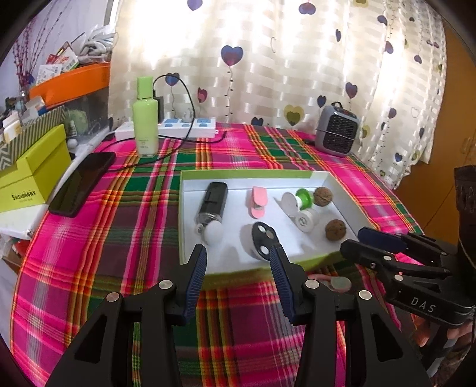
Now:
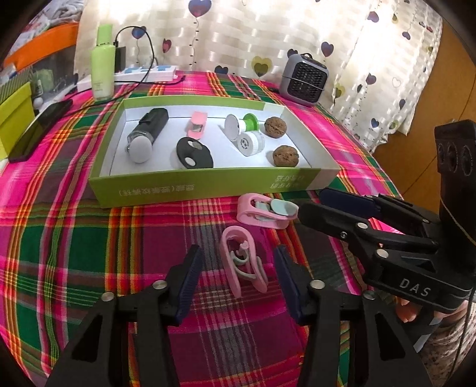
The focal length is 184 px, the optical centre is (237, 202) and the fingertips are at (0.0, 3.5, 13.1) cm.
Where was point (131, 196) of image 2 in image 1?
[219, 284]
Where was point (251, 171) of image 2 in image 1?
[315, 259]
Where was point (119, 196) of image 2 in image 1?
[208, 285]
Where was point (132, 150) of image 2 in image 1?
[209, 237]
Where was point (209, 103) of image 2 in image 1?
[263, 175]
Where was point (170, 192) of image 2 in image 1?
[253, 279]
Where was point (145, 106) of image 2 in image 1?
[203, 178]
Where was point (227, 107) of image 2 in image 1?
[279, 178]
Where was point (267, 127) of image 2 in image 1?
[316, 198]
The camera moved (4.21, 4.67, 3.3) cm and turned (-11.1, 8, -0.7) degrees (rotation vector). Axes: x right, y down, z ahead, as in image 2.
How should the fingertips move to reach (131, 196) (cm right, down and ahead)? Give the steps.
Same point in image 1: (219, 284)
Lens distortion: too large to triangulate
Depth by eye ≈ 12.3 cm
Right of the camera ≈ -8.1 cm
Down from the camera ≈ -0.5 cm
From the fingertips = (right, down, depth) − fingertips = (-8.1, -0.5, 12.3) − (0.0, 3.5, 13.1) = (-8.1, -4.0, -0.8) cm
Would closing now pinch that exact spot? no
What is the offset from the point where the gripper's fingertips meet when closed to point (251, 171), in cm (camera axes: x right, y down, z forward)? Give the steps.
Same point in image 1: (315, 259)
Lens distortion: too large to triangulate
Depth by eye ≈ 14.3 cm
Right of the camera = (x − centre x) × depth / focal length = (251 − 237) × 14.3 / 184 = 1.1 cm
Down from the camera = (y − centre y) × depth / focal length = (171 − 202) × 14.3 / 184 = -2.4 cm
From the fingertips = (right, down, depth) − fingertips = (1.1, -2.4, 14.3) − (0.0, 3.5, 13.1) = (1.1, -5.9, 1.2) cm
Would closing now pinch that exact spot? no
